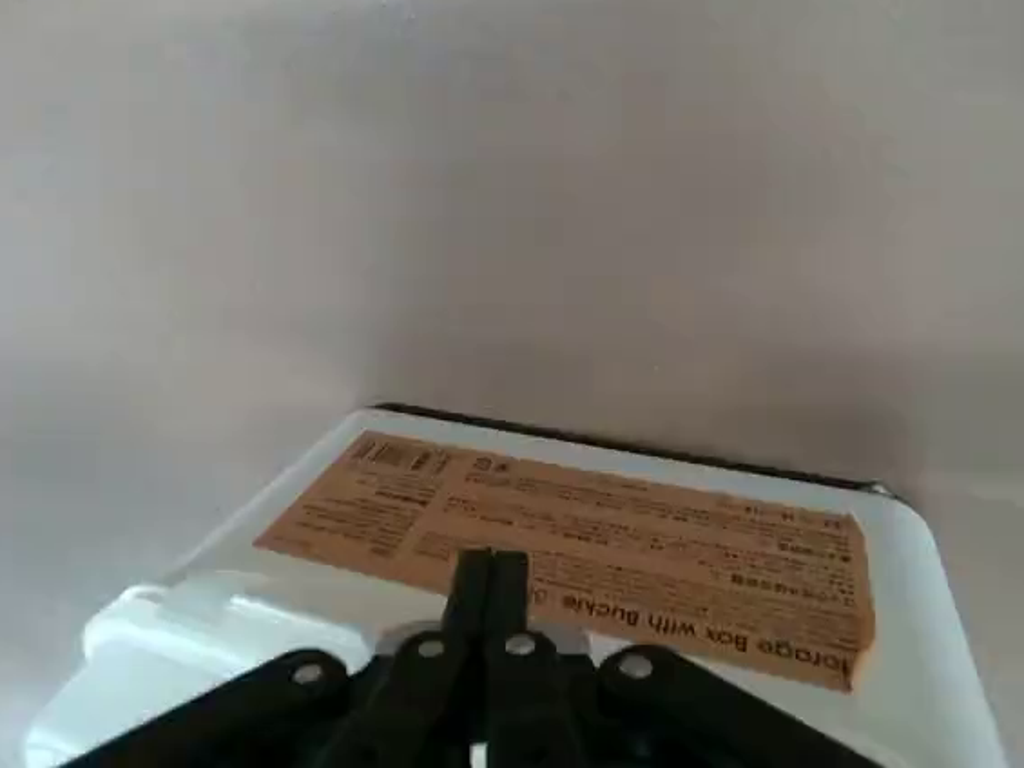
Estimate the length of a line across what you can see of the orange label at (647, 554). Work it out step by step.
True size: about 15.4 cm
Edge pixels: (320, 475), (873, 610)
Size in pixels = sqrt((873 - 320)^2 + (610 - 475)^2) = 569 px
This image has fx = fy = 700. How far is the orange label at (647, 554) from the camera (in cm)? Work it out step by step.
Distance = focal length * true size / size in pixels = 700 * 15.4 / 569 = 18.9 cm
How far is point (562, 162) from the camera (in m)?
0.200
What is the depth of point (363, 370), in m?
0.258
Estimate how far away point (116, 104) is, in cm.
24.0
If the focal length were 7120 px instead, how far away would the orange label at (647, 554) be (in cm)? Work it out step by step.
Distance = focal length * true size / size in pixels = 7120 * 15.4 / 569 = 192.7 cm
